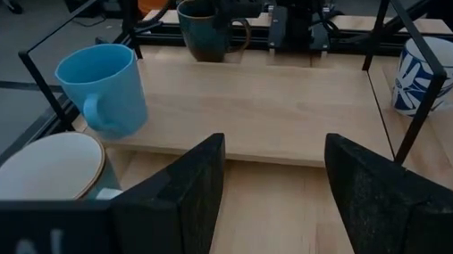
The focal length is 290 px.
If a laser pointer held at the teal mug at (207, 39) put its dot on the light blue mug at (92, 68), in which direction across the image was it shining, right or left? Left.
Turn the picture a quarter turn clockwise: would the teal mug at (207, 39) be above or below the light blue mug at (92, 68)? Below.
